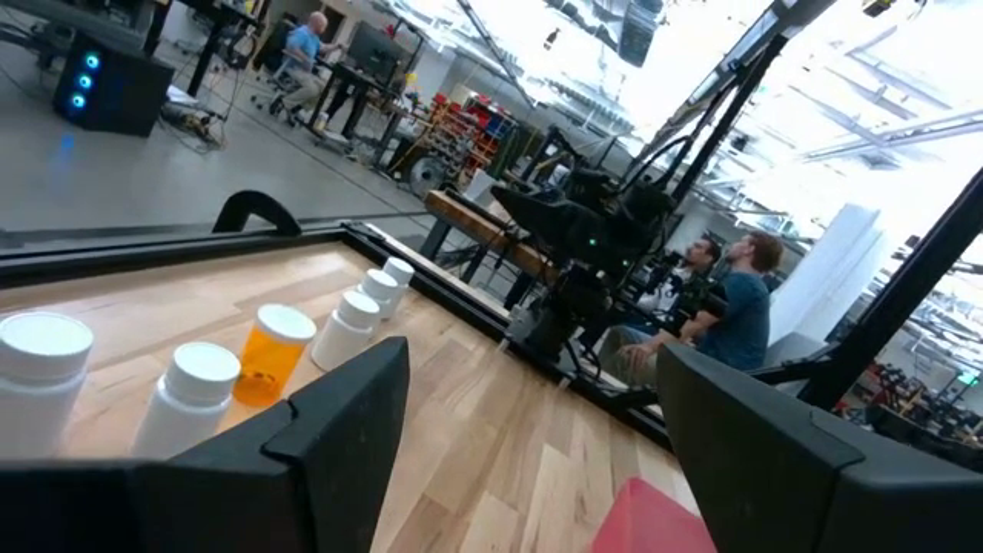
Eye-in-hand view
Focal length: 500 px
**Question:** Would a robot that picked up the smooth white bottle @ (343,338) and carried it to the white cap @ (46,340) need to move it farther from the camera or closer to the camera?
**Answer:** Closer

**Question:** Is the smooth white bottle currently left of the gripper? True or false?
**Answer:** True

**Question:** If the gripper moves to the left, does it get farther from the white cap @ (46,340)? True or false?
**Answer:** False

